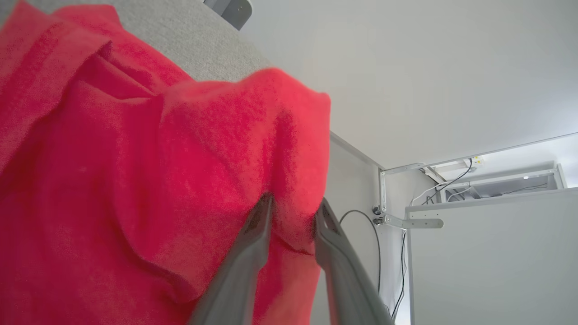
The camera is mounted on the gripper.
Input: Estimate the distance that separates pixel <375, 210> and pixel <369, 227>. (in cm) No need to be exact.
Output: My estimate is 6 cm.
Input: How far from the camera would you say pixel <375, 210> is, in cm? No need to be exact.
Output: It's about 71 cm away.
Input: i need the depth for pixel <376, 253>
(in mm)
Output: I'd say 743 mm.
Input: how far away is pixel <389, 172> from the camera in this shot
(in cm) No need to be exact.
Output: The depth is 76 cm.
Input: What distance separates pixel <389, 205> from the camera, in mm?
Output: The camera is 737 mm from pixel <389, 205>.
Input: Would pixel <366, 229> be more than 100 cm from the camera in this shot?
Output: no
